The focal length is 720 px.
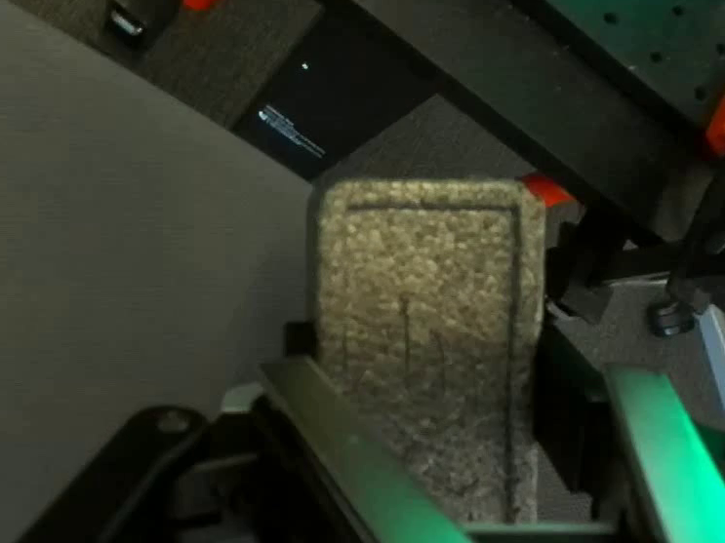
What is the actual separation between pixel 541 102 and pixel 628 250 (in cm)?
7.7

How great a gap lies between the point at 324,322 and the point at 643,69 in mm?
207

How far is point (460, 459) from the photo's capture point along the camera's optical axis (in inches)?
6.37

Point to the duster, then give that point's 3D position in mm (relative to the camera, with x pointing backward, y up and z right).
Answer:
[428,301], at (-159, -7, 14)

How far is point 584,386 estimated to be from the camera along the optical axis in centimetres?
14.4

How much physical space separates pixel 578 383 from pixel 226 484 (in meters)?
0.073

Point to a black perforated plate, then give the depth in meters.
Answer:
[590, 38], 0.290 meters

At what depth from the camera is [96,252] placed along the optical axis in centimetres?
20.9

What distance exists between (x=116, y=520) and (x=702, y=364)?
136.0cm

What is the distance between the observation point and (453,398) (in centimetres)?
16.1

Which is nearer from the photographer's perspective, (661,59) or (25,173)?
(25,173)

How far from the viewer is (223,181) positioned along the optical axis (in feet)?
0.754

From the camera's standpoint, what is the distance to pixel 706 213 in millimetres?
287

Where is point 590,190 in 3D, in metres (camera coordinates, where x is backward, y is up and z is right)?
(-0.298, 0.033, 0.091)

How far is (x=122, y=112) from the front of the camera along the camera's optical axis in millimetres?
220

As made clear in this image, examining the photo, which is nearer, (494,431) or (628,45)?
(494,431)

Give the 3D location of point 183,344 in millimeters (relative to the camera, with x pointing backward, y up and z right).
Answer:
(-216, -23, -55)

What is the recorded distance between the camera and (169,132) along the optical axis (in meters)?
0.225

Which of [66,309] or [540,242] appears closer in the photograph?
[540,242]
